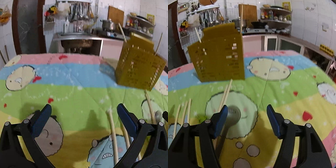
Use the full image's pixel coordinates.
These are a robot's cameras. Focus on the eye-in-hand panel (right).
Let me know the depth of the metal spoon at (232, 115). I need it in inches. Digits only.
6
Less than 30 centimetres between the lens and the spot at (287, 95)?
Yes.
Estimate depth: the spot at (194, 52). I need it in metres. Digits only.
0.16
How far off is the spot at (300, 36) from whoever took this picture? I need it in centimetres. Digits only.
131
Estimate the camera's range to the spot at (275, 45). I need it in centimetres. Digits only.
139
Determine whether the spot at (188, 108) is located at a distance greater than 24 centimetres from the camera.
No.
